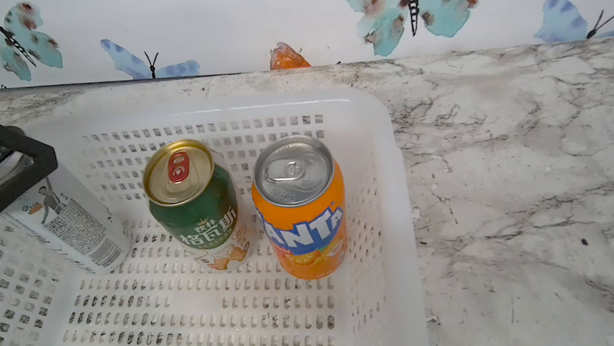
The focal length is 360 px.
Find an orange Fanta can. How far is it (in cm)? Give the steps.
Pixel: (298, 179)
Opposite edges: (260, 221), (344, 193)
Size in the image = sqrt((344 - 260)^2 + (221 - 193)^2) = 89 px
True size ≈ 5.7 cm
Distance = focal length * true size / size in the image = 360 * 5.7 / 89 = 23.1 cm
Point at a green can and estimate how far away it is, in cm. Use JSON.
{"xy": [188, 186], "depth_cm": 24.7}
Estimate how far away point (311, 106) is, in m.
0.290
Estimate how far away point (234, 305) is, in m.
0.321
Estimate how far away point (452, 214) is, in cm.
33.0
